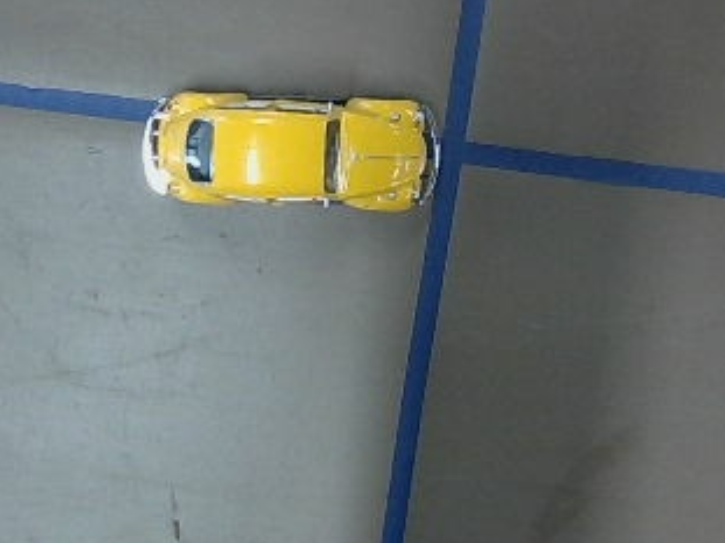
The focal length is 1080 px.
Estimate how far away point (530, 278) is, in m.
0.49
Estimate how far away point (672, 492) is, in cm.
50.2
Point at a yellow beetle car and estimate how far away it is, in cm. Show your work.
Pixel: (217, 147)
Edges: (143, 145), (436, 156)
Span in pixels = sqrt((436 - 143)**2 + (156 - 145)**2) = 293 px
Physical span ~ 12.7 cm
Depth = focal length * physical span / span in pixels = 1080 * 12.7 / 293 = 46.8 cm
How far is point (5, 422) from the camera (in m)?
0.51
